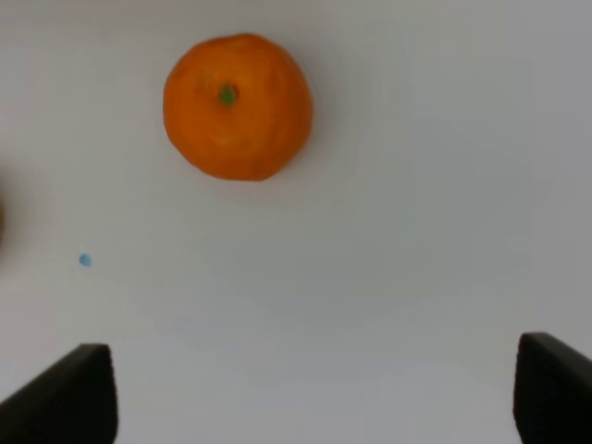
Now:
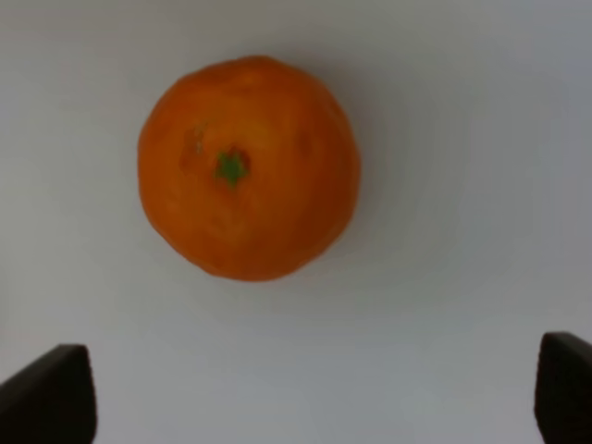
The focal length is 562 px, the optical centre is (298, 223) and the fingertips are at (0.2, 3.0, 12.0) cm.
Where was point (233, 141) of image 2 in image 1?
[229, 77]
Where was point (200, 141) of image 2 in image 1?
[207, 79]
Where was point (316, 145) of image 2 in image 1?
[279, 80]
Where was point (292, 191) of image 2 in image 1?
[265, 109]
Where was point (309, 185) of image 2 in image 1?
[275, 106]
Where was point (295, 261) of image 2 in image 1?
[269, 166]
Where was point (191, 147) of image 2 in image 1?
[201, 82]
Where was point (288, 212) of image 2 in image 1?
[262, 123]
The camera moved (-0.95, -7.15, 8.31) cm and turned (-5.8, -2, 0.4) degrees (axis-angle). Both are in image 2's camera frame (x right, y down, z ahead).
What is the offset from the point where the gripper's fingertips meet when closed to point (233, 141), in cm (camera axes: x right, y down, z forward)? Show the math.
In image 1: (229, 77)
Lens distortion: small
Corrected for the turn = (229, 77) rotated by (5.8, 2, -0.4) degrees = (246, 16)
Disparity in y = 16 - 141 = -125 px
Pixels from centre = 16 - 223 = -207 px
Depth = (focal length · move down - pixels from centre · move ahead) / disparity = (562 · (-7.15) - (-207) · 8.31) / (-125) = (-4018.3 - (-1720.17)) / (-125) = -2298.13 / (-125) = 18.4 cm
Right of the camera = (x - centre x) · depth / focal length = (233 - 298) · 18.4 / 562 = -2.1 cm
Down from the camera = (y - centre y) · depth / focal length = (141 - 223) · 18.4 / 562 = -2.7 cm
From the fingertips = (right, down, depth) - fingertips = (-2.1, -2.7, 18.4) - (0.2, 3.0, 12.0) = (-2.3, -5.7, 6.4) cm
Between the fingers? no
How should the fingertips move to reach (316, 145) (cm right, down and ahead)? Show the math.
In image 1: (279, 80)
Lens distortion: small
Corrected for the turn = (279, 80) rotated by (5.8, 2, -0.4) degrees = (297, 18)
Disparity in y = 18 - 145 = -127 px
Pixels from centre = 18 - 223 = -205 px
Depth = (focal length · move down - pixels from centre · move ahead) / disparity = (562 · (-7.15) - (-205) · 8.31) / (-127) = (-4018.3 - (-1703.55)) / (-127) = -2314.75 / (-127) = 18.2 cm
Right of the camera = (x - centre x) · depth / focal length = (316 - 298) · 18.2 / 562 = 0.6 cm
Down from the camera = (y - centre y) · depth / focal length = (145 - 223) · 18.2 / 562 = -2.5 cm
From the fingertips = (right, down, depth) - fingertips = (0.6, -2.5, 18.2) - (0.2, 3.0, 12.0) = (0.4, -5.5, 6.2) cm
Between the fingers? no
